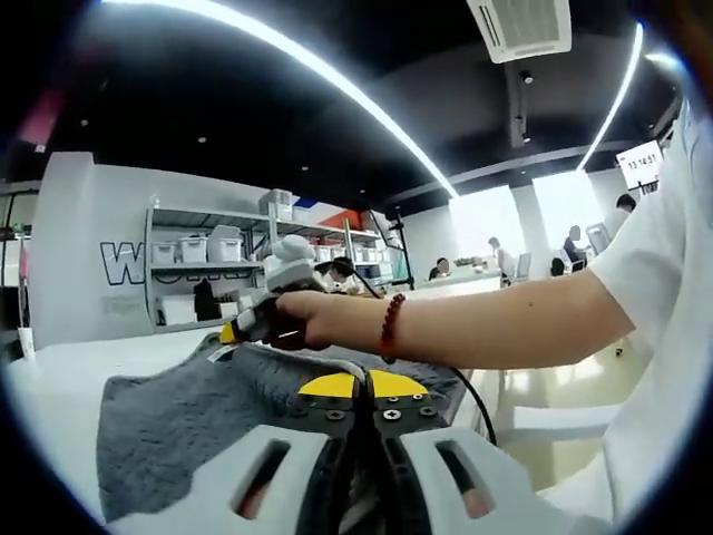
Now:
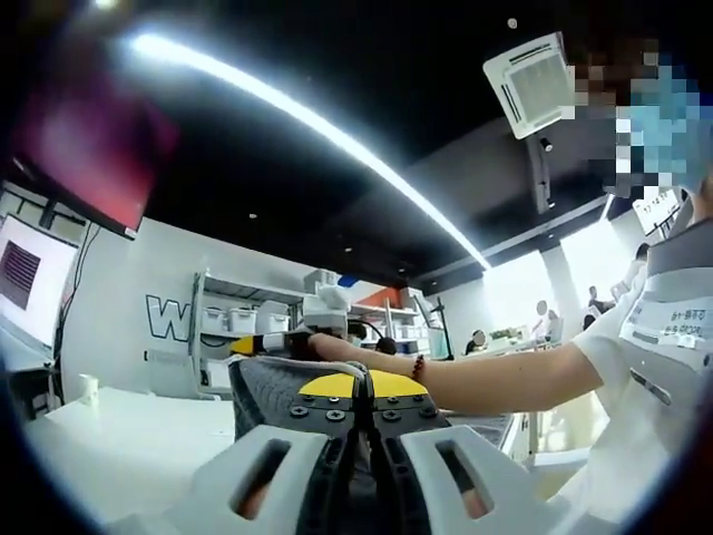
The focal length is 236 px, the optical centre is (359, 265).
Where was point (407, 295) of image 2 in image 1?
[368, 218]
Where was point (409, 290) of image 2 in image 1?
[371, 212]
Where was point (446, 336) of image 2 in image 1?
[405, 256]
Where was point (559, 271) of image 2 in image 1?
[529, 209]
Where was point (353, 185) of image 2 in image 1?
[312, 100]
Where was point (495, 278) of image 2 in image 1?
[462, 206]
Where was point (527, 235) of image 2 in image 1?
[498, 168]
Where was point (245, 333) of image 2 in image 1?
[195, 262]
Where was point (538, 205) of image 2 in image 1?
[512, 139]
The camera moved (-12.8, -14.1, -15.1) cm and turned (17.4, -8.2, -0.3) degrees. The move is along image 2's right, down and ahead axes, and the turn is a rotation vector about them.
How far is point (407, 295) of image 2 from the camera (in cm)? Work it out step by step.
In image 1: (368, 218)
Lens distortion: small
With the camera's turn undone = (368, 218) rotated by (-17.4, 8.2, 0.3) degrees = (402, 290)
Parallax in x = 402 - 407 = -5 px, too small to triangulate
Depth by eye ~ 555.6 cm
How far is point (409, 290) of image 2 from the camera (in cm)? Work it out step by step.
In image 1: (371, 212)
Lens distortion: small
With the camera's turn undone = (371, 212) rotated by (-17.4, 8.2, 0.3) degrees = (405, 285)
Parallax in y = 285 - 290 = -5 px, too small to triangulate
Depth by eye ~ 560.7 cm
